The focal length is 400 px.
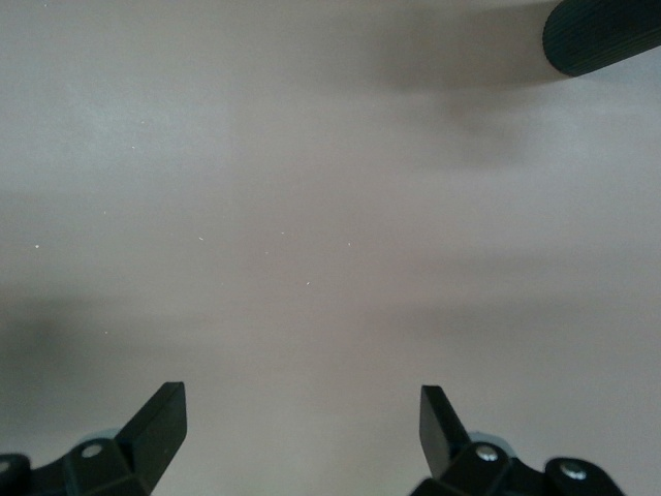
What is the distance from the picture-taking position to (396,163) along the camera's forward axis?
0.53m

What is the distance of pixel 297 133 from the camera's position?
0.52 meters

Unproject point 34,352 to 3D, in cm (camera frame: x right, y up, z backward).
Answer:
(-42.5, -14.7, -56.4)

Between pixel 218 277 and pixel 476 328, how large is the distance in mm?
373

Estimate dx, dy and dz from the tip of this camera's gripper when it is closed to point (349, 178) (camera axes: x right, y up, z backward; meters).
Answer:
(0.033, 0.154, -0.367)

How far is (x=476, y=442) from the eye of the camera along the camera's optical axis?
11.5 cm

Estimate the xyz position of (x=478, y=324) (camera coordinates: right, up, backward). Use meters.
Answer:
(0.210, -0.108, -0.574)

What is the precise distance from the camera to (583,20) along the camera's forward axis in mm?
420

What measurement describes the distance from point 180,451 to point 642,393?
0.71 metres

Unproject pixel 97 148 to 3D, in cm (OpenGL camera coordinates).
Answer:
(-30.6, 13.2, -51.5)

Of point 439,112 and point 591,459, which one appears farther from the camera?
point 591,459

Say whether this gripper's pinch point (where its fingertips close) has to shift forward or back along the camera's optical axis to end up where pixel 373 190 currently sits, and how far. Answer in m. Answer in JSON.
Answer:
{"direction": "forward", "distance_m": 0.371}

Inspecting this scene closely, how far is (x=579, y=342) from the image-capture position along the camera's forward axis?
583 millimetres

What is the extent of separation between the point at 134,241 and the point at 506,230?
0.51 m

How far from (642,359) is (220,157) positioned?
67.6cm

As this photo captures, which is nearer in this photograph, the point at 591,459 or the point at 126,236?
the point at 126,236

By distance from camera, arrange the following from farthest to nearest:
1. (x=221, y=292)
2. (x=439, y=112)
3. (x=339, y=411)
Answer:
(x=339, y=411) → (x=221, y=292) → (x=439, y=112)

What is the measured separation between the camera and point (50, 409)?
580 millimetres

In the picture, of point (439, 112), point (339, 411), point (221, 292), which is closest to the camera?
point (439, 112)

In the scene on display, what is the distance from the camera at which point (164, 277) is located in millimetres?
549

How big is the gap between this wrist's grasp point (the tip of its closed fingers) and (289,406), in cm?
46.3

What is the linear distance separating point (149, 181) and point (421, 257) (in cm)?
38.0

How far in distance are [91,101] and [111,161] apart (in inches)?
3.02

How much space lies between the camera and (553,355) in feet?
1.92

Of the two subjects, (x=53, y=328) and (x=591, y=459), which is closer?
(x=53, y=328)

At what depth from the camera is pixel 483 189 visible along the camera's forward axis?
0.54 m

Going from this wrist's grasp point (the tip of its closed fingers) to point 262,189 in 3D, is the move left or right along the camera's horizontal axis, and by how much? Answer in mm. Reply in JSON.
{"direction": "left", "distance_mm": 82}
